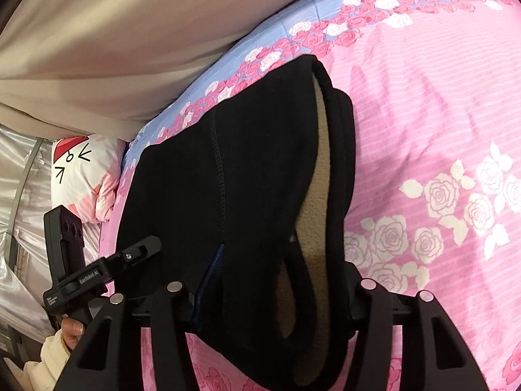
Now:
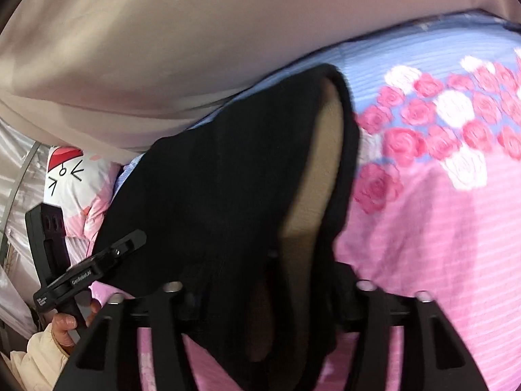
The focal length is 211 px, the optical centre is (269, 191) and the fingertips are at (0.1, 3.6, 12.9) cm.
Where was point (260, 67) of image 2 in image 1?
[251, 17]
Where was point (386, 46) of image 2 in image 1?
out of view
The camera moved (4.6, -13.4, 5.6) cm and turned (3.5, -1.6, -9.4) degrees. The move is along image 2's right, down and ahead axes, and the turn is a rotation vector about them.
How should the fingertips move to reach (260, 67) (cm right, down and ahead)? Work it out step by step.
Match in image 1: (251, 17)
Lens distortion: too large to triangulate
Depth by eye ≈ 22.8 cm
Right of the camera ≈ -1.2 cm
Down from the camera ≈ -15.3 cm
From the fingertips = (right, down, depth) − fingertips = (-1.2, -15.3, 22.8) − (0.1, 3.6, 12.9) = (-1.3, -18.9, 9.9) cm
Would closing now pinch that exact spot? no
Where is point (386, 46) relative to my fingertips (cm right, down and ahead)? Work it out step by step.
Match in image 1: out of view, so can't triangulate
Depth by eye ≈ 16.3 cm
Right of the camera ≈ 12.9 cm
Down from the camera ≈ -15.9 cm
From the fingertips = (right, down, depth) − fingertips = (12.9, -15.9, 16.3) − (0.1, 3.6, 12.9) = (12.8, -19.5, 3.4) cm
Would closing now pinch that exact spot? no
